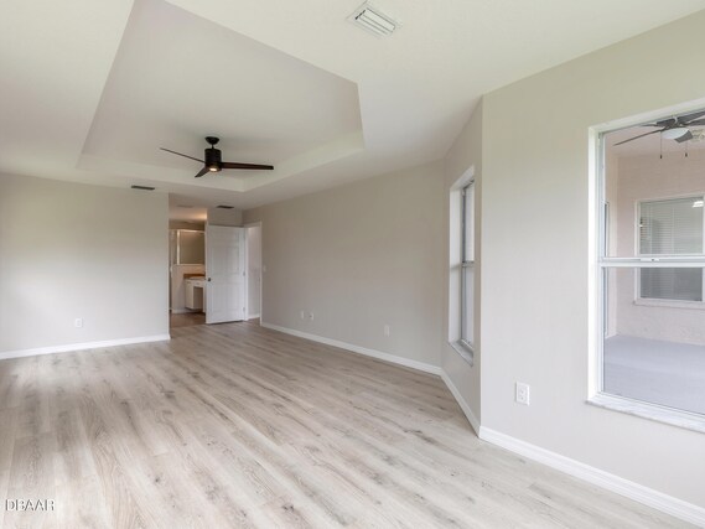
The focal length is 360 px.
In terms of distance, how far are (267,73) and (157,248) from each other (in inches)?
164

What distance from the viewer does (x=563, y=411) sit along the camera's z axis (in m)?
2.12

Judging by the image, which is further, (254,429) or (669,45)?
(254,429)

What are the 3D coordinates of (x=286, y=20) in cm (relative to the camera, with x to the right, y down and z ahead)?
(-31, -116, 171)

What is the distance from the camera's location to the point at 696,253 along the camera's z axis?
1799mm

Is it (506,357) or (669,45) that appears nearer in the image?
(669,45)

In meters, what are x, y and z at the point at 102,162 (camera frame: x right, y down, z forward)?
(-3.07, -1.25, 4.43)

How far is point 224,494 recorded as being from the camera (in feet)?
6.29

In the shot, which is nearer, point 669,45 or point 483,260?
point 669,45

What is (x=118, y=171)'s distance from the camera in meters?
4.54

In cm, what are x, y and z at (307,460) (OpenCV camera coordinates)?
(-28, 123, 226)

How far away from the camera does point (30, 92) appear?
7.85ft

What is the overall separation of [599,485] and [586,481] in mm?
59

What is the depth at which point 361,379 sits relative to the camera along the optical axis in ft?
12.5

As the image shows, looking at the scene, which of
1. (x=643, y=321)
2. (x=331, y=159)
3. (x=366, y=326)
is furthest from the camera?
(x=366, y=326)

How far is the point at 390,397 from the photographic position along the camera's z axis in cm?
332

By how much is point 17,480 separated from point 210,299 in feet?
17.3

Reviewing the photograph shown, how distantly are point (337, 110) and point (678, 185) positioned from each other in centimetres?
240

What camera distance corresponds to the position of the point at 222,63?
2394 millimetres

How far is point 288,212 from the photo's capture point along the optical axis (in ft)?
20.6

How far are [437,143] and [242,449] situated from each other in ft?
9.93

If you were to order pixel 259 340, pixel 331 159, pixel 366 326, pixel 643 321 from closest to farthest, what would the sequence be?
pixel 643 321
pixel 331 159
pixel 366 326
pixel 259 340

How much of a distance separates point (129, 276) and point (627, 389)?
6.07m
